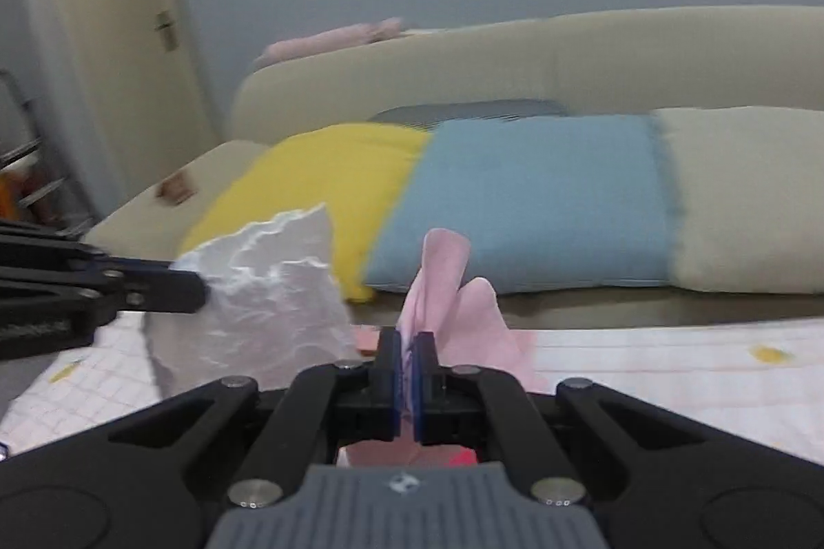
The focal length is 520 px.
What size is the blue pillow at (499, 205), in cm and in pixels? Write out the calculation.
True span ~ 38.8 cm
Opposite edges: (394, 210), (669, 199)
Span in the image = sqrt((669 - 394)**2 + (210 - 199)**2) = 275 px
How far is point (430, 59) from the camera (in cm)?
129.3
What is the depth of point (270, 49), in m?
1.54
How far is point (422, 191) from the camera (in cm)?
76.4
